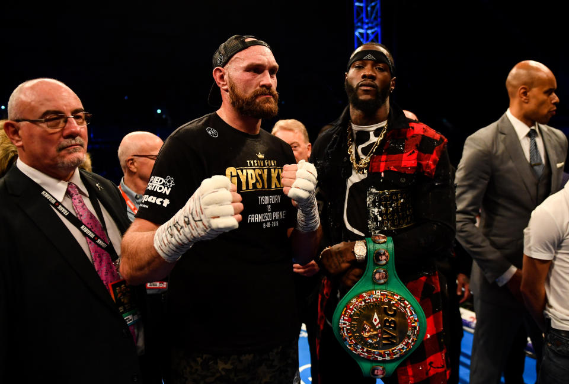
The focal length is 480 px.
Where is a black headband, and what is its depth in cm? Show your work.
Position in the image: (372, 57)
Opposite edges: (352, 56), (392, 64)
Span in the image = √((392 - 352)² + (64 - 56)²) = 41 px
Actual span ≈ 13.9 cm
Distance = focal length × actual span / span in the image = 480 × 13.9 / 41 = 162.7 cm
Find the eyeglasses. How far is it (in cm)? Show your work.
Position in the image: (60, 120)
Opposite edges: (14, 121), (90, 118)
Span in the image = √((90 - 14)² + (121 - 118)²) = 76 px
Actual span ≈ 21.2 cm
Distance = focal length × actual span / span in the image = 480 × 21.2 / 76 = 133.9 cm
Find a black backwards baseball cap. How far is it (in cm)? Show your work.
Position in the image: (225, 58)
Opposite edges: (207, 102), (246, 35)
Span in the image = √((246 - 207)² + (102 - 35)²) = 78 px
Actual span ≈ 23.1 cm
Distance = focal length × actual span / span in the image = 480 × 23.1 / 78 = 142.2 cm
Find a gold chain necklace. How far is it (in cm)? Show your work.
Position in the image: (365, 160)
Opposite edges: (354, 169), (386, 122)
Span in the image = √((386 - 354)² + (169 - 122)²) = 57 px
Actual span ≈ 19.0 cm
Distance = focal length × actual span / span in the image = 480 × 19.0 / 57 = 160.0 cm
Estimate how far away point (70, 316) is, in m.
1.216
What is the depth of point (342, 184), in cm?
164.1
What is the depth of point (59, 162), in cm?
132.5
